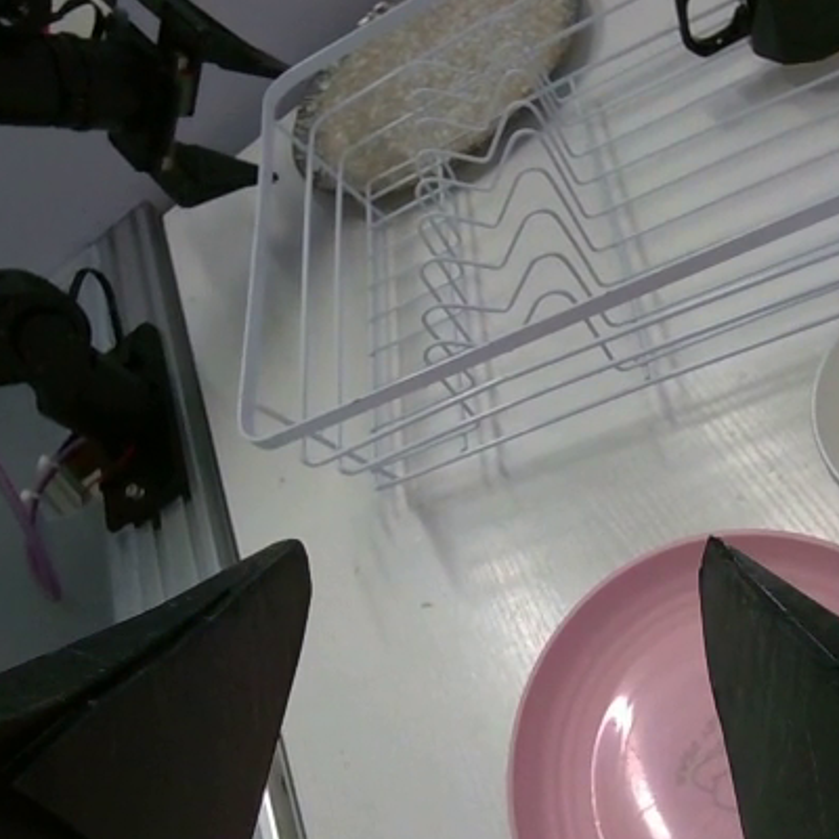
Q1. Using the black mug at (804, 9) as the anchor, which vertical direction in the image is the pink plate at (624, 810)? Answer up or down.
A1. down

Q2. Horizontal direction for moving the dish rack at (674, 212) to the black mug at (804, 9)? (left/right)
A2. right

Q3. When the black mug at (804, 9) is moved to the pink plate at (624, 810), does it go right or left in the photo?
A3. left

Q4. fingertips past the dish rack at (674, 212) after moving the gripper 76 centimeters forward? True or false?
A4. true

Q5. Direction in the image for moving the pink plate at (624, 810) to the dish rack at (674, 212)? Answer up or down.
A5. up

